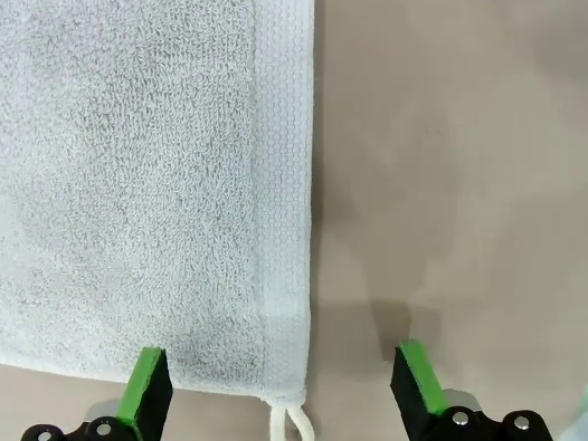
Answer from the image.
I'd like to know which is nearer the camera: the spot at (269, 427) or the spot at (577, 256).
Out of the spot at (269, 427) and the spot at (577, 256), closest to the camera is the spot at (577, 256).
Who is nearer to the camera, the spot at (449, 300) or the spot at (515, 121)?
Weighing the spot at (449, 300) against the spot at (515, 121) for camera distance, the nearer is the spot at (515, 121).
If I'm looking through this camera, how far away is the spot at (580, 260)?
The spot at (580, 260) appears at a camera distance of 5.2 inches.
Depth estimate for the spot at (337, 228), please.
The camera is separated from the spot at (337, 228) by 5.2 inches.
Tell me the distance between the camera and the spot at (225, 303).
Relative to the camera, the spot at (225, 303) sits at a depth of 5.6 inches.
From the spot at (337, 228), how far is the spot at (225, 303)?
The segment joining the spot at (337, 228) and the spot at (225, 303) has a length of 1.9 inches.
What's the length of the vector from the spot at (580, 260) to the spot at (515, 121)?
The distance of the spot at (580, 260) from the spot at (515, 121) is about 2.5 inches.
